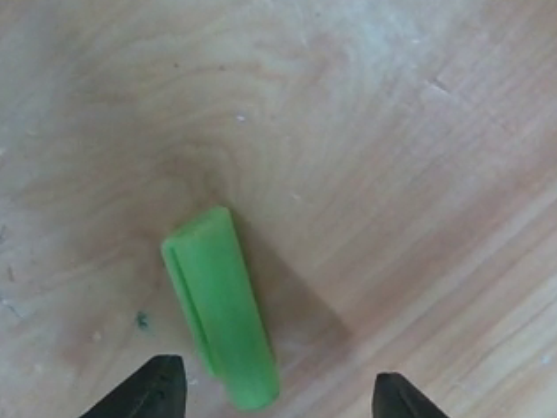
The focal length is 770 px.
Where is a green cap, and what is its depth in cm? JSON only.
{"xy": [200, 250], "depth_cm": 14.1}
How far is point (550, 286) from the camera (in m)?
0.165
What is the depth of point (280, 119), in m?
0.142
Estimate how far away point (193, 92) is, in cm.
13.8
